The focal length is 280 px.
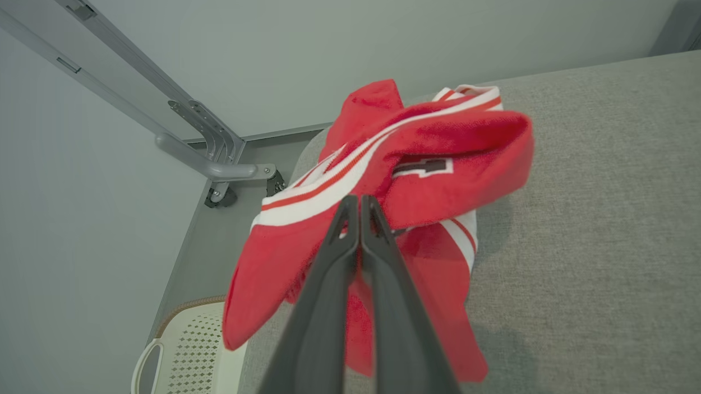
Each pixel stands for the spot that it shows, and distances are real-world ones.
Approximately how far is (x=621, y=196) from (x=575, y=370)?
0.104 metres

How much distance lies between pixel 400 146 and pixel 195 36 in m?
0.595

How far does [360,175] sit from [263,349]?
16.5 centimetres

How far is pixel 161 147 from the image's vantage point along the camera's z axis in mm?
623

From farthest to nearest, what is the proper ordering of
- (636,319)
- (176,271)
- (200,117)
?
(200,117) > (176,271) > (636,319)

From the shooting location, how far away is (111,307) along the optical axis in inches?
20.26

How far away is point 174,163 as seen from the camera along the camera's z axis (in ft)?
2.145

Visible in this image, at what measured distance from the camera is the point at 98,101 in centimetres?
50.7

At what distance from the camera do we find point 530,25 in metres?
0.414

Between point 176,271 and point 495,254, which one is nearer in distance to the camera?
point 495,254

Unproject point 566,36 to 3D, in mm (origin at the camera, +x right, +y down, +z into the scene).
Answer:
(351, -260, 418)

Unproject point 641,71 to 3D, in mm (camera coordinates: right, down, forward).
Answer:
(227, -98, 196)

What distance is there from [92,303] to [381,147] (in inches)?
25.36

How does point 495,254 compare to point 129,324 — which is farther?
point 129,324

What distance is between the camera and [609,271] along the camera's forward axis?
14.2 centimetres

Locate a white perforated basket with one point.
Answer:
[188, 354]

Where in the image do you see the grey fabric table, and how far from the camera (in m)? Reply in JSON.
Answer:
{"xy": [609, 219], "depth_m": 0.153}

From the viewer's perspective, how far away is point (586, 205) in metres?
0.161

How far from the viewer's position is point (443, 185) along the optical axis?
125mm

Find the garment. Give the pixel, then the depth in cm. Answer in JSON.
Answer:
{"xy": [440, 165], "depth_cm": 13.3}
